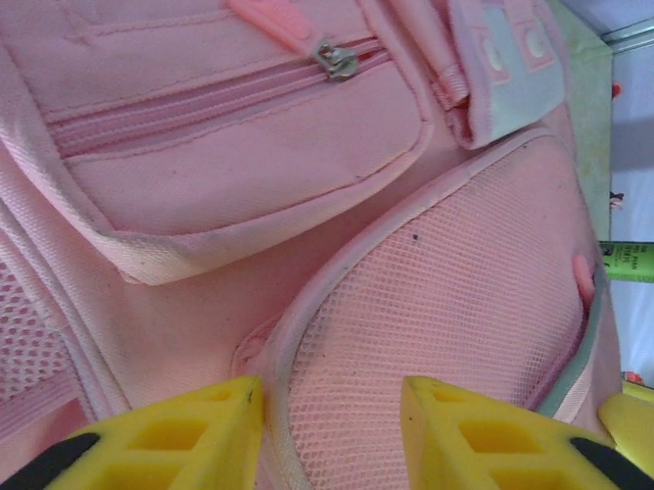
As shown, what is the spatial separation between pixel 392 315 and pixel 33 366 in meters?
0.090

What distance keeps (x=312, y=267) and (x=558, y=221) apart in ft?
0.485

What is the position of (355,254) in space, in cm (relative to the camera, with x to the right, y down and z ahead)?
(0.8, 0.3, 11.5)

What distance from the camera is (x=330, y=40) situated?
12.6 centimetres

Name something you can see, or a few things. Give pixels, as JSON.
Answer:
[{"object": "mesh pocket", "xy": [450, 296]}]

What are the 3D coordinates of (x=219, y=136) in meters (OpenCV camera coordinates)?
(-0.029, -0.029, 0.106)

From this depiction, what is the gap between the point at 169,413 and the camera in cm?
7.2

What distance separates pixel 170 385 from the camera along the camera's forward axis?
10.0 centimetres

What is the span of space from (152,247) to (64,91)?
3.7 cm

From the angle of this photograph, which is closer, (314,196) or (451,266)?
(314,196)

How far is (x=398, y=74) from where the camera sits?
0.462 feet

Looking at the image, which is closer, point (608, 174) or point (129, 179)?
point (129, 179)

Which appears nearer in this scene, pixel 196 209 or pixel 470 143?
pixel 196 209

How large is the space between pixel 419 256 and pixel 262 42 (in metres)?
0.081

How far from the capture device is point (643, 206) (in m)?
0.616

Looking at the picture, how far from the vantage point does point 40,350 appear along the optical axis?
3.33 inches

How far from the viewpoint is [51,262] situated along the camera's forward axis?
84 mm

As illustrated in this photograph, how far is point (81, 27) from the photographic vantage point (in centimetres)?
8.9
